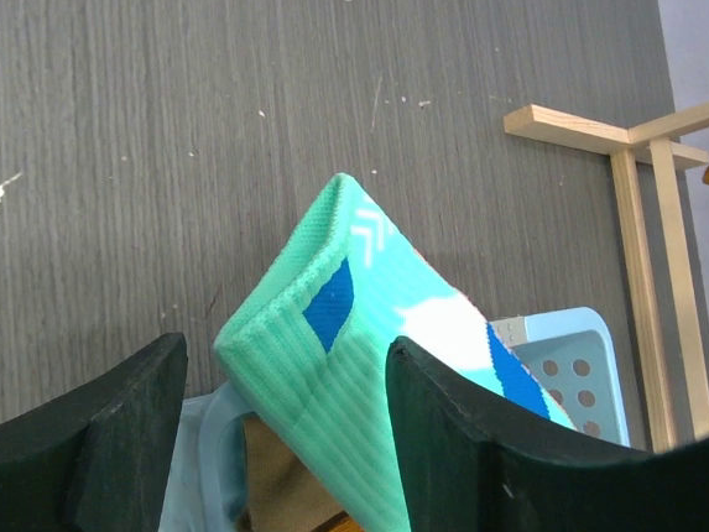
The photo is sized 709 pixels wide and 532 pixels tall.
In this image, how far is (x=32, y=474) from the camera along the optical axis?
57 millimetres

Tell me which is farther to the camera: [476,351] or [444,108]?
[444,108]

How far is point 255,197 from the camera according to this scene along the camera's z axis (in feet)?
0.82

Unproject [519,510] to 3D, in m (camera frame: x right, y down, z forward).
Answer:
(0.019, 0.028, 0.063)

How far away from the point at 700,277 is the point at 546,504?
59.8 cm

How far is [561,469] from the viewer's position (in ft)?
0.18

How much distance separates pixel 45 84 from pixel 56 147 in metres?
0.03

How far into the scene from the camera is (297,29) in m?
0.28

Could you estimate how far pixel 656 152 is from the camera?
0.43 m

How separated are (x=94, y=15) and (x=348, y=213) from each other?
0.15 metres

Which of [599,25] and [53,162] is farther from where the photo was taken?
[599,25]

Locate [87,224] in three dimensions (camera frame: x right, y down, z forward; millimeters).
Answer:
(-104, -16, 199)

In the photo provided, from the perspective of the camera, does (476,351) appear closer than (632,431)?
Yes

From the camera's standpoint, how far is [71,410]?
0.09 meters

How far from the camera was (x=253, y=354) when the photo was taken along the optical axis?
0.13 meters

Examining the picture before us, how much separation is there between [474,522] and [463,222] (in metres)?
0.28

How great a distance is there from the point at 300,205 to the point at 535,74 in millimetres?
250

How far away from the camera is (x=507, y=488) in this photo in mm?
66

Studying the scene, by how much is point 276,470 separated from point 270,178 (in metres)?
0.13

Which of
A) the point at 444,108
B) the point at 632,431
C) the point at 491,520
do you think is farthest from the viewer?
the point at 632,431

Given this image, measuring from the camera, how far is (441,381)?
106 mm

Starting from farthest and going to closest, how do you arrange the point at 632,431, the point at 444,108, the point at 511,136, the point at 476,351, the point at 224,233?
the point at 632,431 > the point at 511,136 > the point at 444,108 > the point at 224,233 > the point at 476,351

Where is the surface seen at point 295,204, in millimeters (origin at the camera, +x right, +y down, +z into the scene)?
(-30, -30, 264)
